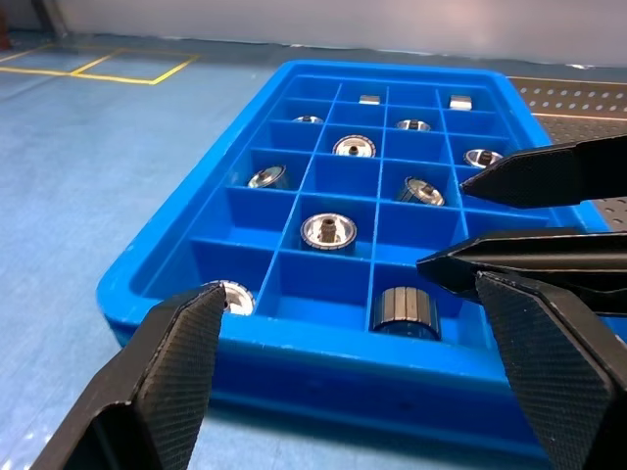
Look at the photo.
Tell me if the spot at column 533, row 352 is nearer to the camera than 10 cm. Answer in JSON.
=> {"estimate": true}
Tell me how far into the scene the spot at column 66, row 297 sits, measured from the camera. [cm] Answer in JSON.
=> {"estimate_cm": 24.4}
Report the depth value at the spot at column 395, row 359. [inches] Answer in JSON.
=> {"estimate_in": 5.2}
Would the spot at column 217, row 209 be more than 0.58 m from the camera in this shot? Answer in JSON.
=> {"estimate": false}
